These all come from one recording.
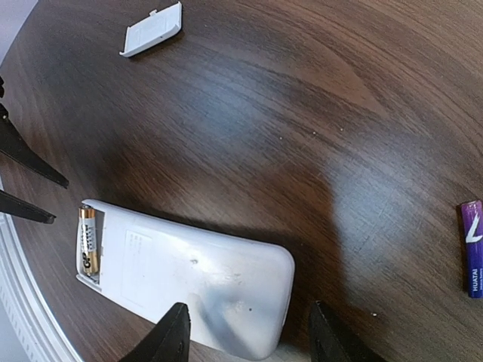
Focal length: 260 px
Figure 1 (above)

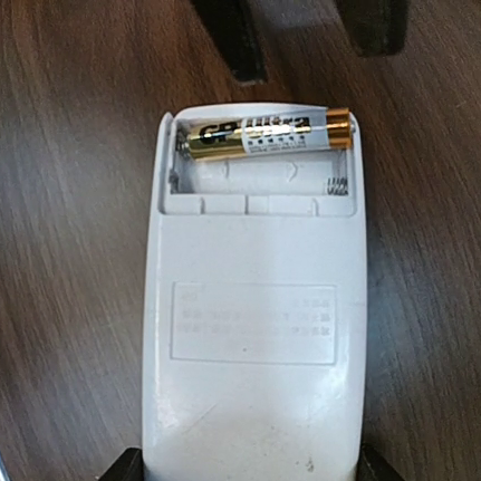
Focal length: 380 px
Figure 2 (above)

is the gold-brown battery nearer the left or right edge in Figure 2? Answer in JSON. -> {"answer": "right"}
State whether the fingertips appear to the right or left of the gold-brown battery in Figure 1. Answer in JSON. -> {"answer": "right"}
